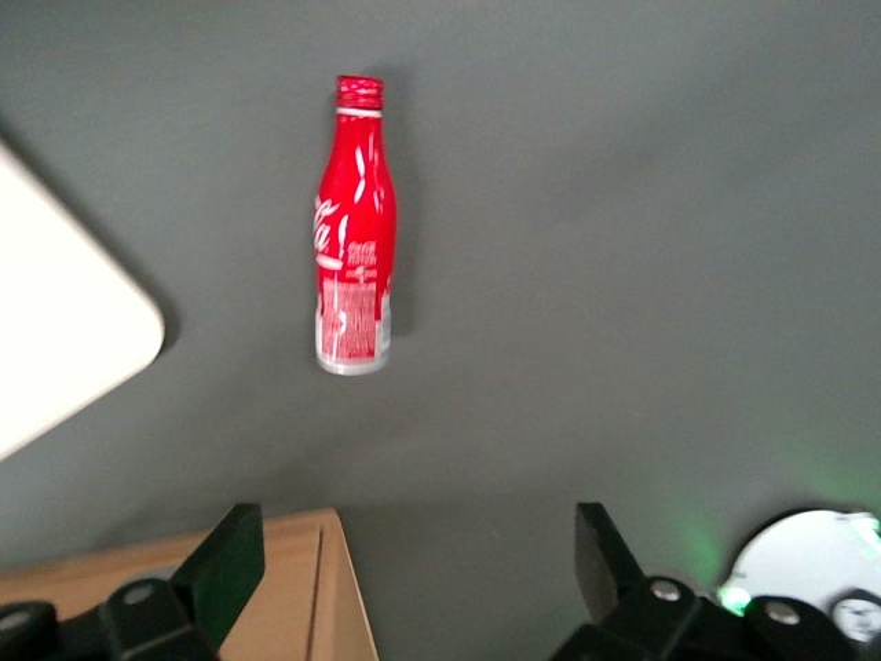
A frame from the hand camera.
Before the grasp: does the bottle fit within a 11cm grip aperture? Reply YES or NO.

YES

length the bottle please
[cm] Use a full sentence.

The object referred to as the bottle is roughly 18.3cm long.

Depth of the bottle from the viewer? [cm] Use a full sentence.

From where the picture was taken, the bottle is about 31.8cm away.

